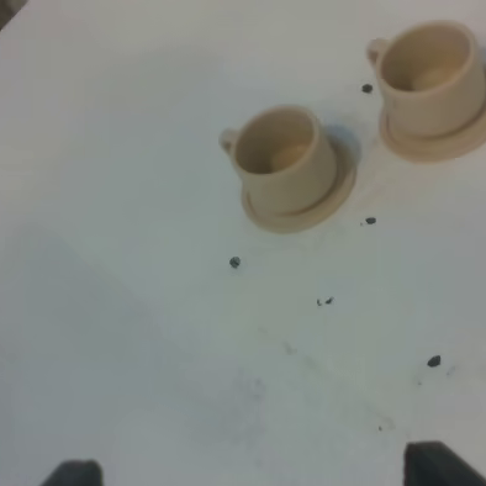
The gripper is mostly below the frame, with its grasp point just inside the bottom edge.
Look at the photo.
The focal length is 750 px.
In the camera on the hand, the handle at (375, 48) is how much up or down from the gripper center line?
3.8 centimeters up
Question for the scene: gripper goes 70 centimeters ahead in its facing direction — is the handle at (375, 48) still beyond it?
no
From the jaws, how far left or right is the handle at (375, 48)?
9.6 centimeters right
